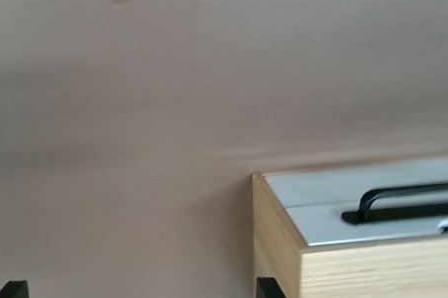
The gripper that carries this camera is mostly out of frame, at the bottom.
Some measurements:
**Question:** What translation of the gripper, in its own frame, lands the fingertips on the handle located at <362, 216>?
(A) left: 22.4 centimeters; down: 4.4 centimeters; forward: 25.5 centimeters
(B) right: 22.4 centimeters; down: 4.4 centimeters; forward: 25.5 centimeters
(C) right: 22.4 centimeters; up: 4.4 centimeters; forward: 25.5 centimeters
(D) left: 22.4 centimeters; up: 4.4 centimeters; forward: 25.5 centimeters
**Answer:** (B)

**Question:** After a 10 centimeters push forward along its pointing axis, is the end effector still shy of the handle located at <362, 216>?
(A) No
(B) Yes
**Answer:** (B)

